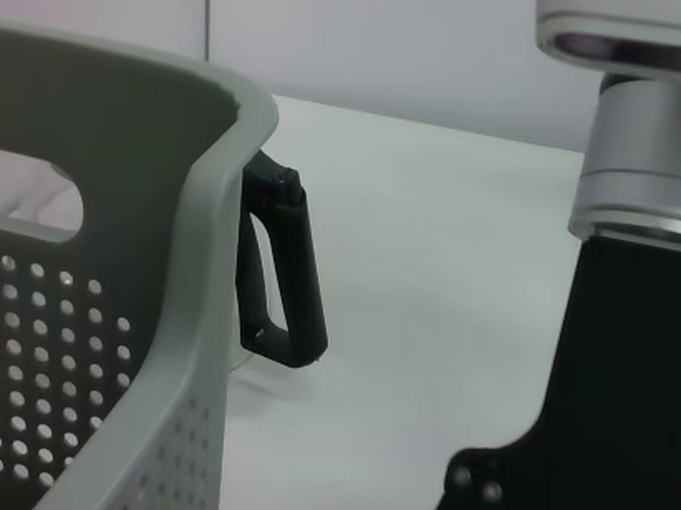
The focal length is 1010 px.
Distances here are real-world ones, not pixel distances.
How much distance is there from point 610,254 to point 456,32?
22.38 inches

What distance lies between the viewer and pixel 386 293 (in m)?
0.569

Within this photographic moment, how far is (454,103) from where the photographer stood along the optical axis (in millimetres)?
827

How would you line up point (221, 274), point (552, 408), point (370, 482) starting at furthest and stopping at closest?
1. point (370, 482)
2. point (552, 408)
3. point (221, 274)

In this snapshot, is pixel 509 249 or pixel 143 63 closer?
pixel 143 63

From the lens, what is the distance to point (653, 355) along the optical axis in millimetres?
258

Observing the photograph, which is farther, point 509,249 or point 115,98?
point 509,249

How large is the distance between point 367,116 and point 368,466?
44.6 cm

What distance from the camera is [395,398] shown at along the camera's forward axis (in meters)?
0.479

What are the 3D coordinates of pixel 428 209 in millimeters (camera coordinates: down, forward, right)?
(-31, 674, 59)

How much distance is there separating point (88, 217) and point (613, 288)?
154 mm

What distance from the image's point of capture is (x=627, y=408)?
0.261m

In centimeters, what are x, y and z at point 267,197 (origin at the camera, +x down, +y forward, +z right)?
(-2.4, 42.2, -3.0)

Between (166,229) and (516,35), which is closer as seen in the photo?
(166,229)

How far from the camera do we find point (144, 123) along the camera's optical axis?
28.4 centimetres

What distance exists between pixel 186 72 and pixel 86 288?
0.083m

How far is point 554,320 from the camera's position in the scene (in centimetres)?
55.7

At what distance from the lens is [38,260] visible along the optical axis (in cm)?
31.7

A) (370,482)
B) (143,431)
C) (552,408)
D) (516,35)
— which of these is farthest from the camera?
(516,35)

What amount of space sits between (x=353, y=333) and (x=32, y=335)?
22.6 centimetres

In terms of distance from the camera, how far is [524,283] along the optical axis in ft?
1.945

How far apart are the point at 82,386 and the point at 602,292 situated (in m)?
0.171

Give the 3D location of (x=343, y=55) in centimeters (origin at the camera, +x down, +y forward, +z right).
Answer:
(-16.3, 83.2, 0.3)
